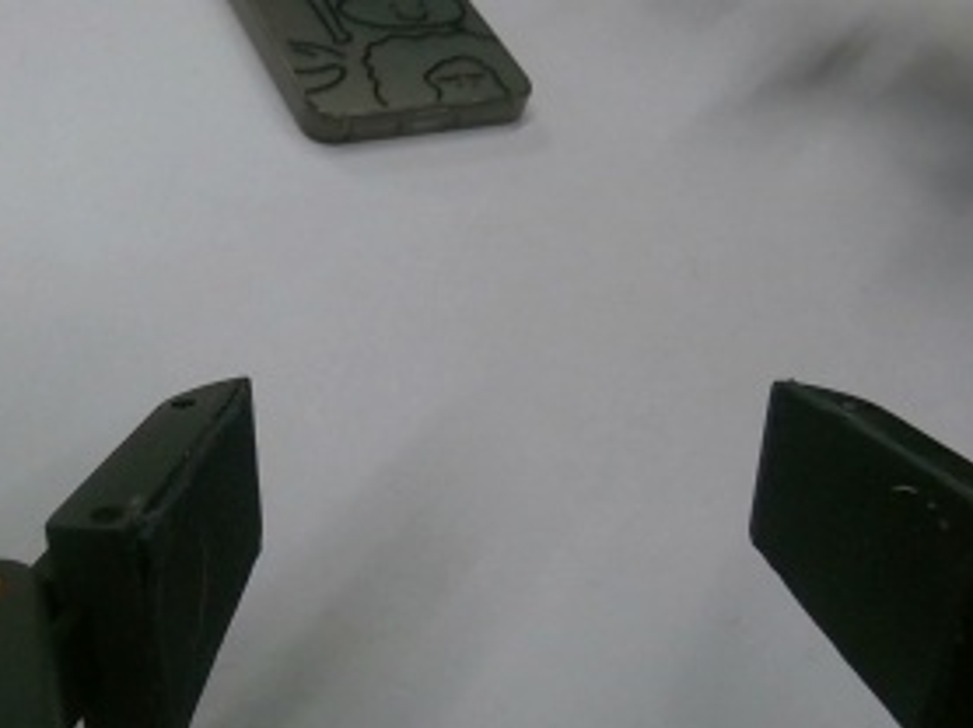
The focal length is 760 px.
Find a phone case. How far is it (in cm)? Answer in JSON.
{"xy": [390, 68], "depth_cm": 23.5}
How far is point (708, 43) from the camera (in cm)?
31.2
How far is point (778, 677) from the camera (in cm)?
16.6
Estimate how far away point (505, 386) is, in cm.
19.2
